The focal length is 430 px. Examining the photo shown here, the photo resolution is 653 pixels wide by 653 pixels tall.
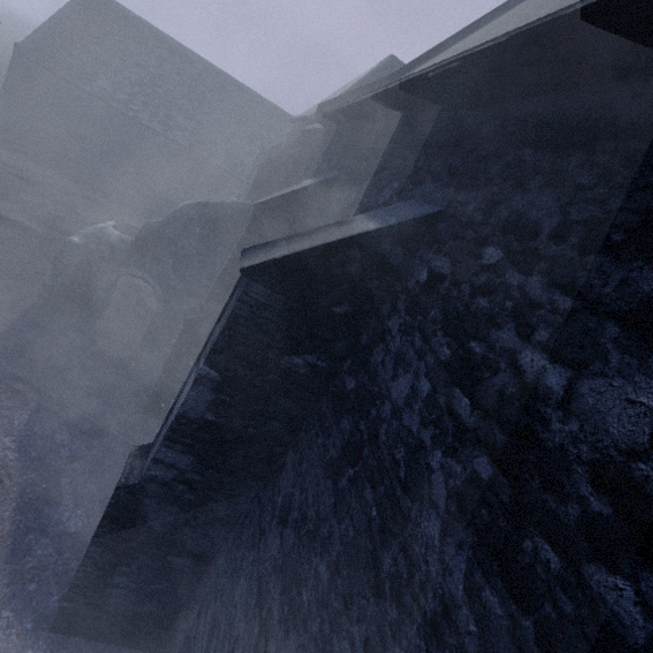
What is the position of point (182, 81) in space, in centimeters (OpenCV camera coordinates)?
(-1110, -1878, 3268)

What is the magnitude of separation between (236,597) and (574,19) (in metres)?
4.50

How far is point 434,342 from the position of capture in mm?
2751

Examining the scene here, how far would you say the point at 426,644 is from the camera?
184cm

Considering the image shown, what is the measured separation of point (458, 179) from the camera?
3.43 metres

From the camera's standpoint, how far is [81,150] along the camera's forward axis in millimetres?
25815

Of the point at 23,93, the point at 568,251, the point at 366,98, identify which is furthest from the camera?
the point at 23,93

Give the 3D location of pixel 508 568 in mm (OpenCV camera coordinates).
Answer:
(690, 925, 1670)

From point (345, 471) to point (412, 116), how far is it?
13.8 feet

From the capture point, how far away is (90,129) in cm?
2960

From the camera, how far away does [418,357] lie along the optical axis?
2.84 m

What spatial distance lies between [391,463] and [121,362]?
875 cm

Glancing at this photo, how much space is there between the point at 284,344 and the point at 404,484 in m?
1.68

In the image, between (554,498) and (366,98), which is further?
(366,98)

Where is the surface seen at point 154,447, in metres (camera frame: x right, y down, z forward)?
(-1.74, 1.22, 4.24)

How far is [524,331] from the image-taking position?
83.9 inches

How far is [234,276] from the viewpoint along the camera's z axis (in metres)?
7.79

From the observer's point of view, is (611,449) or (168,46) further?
(168,46)

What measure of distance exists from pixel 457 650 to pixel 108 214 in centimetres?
2011

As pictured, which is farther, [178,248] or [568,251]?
[178,248]

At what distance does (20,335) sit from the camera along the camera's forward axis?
8.62 meters

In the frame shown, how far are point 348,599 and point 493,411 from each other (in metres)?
1.34

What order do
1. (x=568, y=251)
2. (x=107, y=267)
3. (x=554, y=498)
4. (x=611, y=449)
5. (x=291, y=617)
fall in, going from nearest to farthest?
1. (x=611, y=449)
2. (x=554, y=498)
3. (x=568, y=251)
4. (x=291, y=617)
5. (x=107, y=267)
